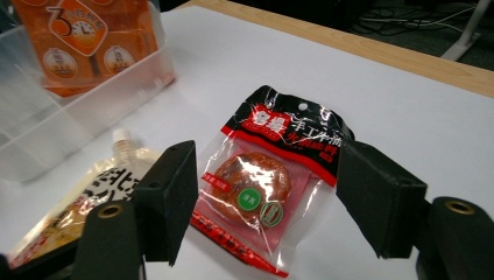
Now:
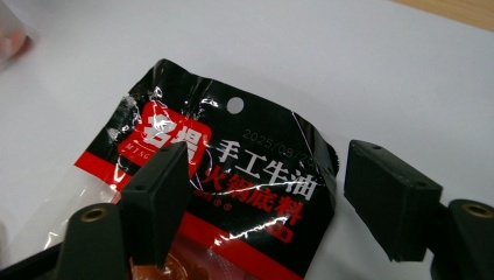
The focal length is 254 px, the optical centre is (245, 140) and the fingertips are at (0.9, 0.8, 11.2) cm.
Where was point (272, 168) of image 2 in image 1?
[321, 134]
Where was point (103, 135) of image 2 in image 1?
[232, 119]
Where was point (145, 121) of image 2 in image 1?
[254, 113]
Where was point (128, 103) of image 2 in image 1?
[245, 105]
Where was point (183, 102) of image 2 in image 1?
[275, 105]
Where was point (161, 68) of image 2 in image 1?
[263, 90]
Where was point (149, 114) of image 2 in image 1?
[257, 110]
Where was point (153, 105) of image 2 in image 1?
[258, 106]
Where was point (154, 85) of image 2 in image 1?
[259, 97]
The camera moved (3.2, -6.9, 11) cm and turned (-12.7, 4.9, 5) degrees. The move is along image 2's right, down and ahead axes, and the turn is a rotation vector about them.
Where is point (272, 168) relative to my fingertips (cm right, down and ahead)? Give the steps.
Same point in image 1: (321, 134)
Lens distortion: small
Without the rotation = (321, 134) rotated by (12.7, -4.9, -5) degrees = (297, 71)
Disparity in y = 71 - 168 = -97 px
Pixels from centre = 71 - 140 = -69 px
Depth = (focal length * move down - pixels from centre * move ahead) / disparity = (254 * (-6.9) - (-69) * 11) / (-97) = (-1752.6 - (-759)) / (-97) = -993.6 / (-97) = 10.2 cm
Right of the camera = (x - centre x) * depth / focal length = (272 - 245) * 10.2 / 254 = 1.1 cm
Down from the camera = (y - centre y) * depth / focal length = (168 - 140) * 10.2 / 254 = 1.1 cm
Offset = (right, down, depth) - fingertips = (1.1, 1.1, 10.2) - (0.9, 0.8, 11.2) = (0.2, 0.3, -1.0) cm
Between the fingers? yes
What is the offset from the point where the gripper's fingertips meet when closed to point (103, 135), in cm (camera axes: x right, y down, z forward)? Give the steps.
Same point in image 1: (232, 119)
Lens distortion: small
Without the rotation = (232, 119) rotated by (12.7, -4.9, -5) degrees = (205, 62)
Disparity in x = 205 - 103 = 102 px
Pixels from centre = 205 - 245 = -40 px
Depth = (focal length * move right - pixels from centre * move ahead) / disparity = (254 * 3.2 - (-40) * 11) / 102 = (812.8 - (-440)) / 102 = 1252.8 / 102 = 12.3 cm
Right of the camera = (x - centre x) * depth / focal length = (103 - 245) * 12.3 / 254 = -6.9 cm
Down from the camera = (y - centre y) * depth / focal length = (135 - 140) * 12.3 / 254 = -0.2 cm
Offset = (right, down, depth) - fingertips = (-6.9, -0.2, 12.3) - (0.9, 0.8, 11.2) = (-7.8, -1.0, 1.1) cm
Between the fingers? no
